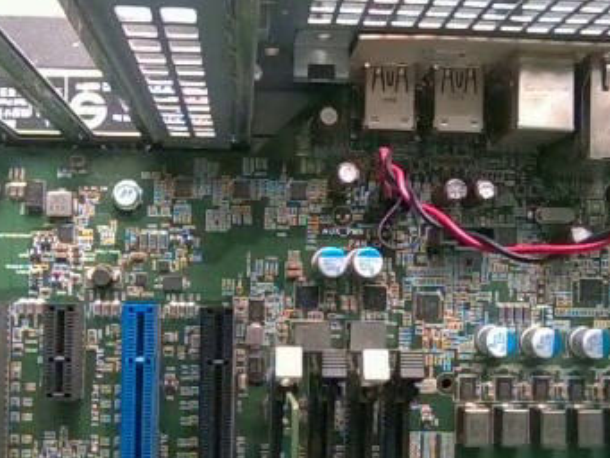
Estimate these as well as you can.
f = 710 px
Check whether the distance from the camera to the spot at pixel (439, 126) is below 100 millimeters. No.
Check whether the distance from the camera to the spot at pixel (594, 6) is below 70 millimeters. No.
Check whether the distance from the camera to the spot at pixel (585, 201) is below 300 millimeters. Yes.
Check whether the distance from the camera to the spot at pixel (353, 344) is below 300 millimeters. Yes.
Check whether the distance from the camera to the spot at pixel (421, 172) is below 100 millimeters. No.
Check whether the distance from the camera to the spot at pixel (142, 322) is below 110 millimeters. No.
